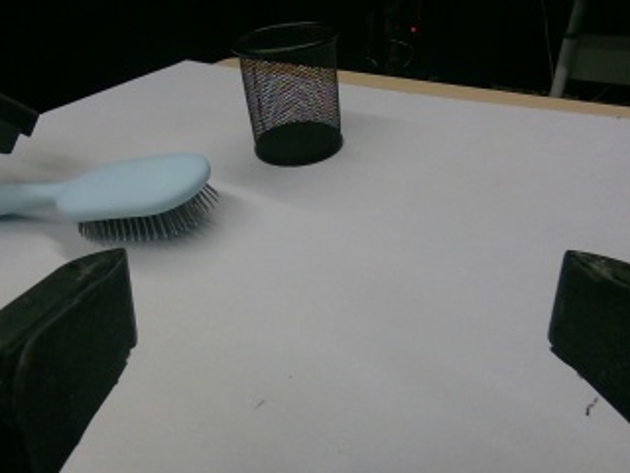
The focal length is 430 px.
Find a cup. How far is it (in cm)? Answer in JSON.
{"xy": [286, 54], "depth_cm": 31.4}
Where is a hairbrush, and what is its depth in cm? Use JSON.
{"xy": [138, 202], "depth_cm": 27.4}
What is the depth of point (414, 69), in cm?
194.6
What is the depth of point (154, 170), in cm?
30.0
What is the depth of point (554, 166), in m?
0.33
